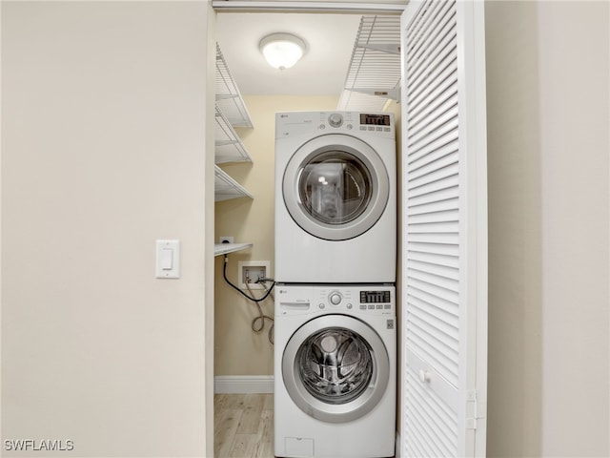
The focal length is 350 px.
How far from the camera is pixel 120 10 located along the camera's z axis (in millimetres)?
1166

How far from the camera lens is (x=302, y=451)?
1708mm

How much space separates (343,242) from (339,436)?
0.94 m

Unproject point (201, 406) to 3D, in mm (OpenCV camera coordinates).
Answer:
(-339, 583, 1144)

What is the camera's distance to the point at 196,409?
1146 millimetres

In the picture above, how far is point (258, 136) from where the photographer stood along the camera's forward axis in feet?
8.55

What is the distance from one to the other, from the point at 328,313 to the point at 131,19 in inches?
56.1

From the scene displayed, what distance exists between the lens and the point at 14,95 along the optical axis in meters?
1.16

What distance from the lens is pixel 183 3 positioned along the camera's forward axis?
1.17 m

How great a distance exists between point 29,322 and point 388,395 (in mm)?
1520

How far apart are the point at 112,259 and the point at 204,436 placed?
65cm

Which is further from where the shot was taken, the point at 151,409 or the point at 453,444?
the point at 151,409

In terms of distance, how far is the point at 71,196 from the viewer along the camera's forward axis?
1154 millimetres

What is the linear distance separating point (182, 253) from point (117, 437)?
25.5 inches

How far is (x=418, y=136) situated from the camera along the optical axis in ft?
3.49

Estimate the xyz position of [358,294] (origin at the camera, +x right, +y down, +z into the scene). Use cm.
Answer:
(27, 32, 172)

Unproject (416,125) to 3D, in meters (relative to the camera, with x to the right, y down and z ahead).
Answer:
(0.35, -0.32, 1.09)

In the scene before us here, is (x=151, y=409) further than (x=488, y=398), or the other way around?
(x=151, y=409)

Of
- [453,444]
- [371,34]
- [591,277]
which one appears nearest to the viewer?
[591,277]

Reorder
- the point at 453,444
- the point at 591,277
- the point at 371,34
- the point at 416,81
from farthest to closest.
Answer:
the point at 371,34 > the point at 416,81 > the point at 453,444 > the point at 591,277

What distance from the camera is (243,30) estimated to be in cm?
183

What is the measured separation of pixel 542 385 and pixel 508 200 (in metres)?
0.43

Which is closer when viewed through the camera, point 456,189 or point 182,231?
point 456,189
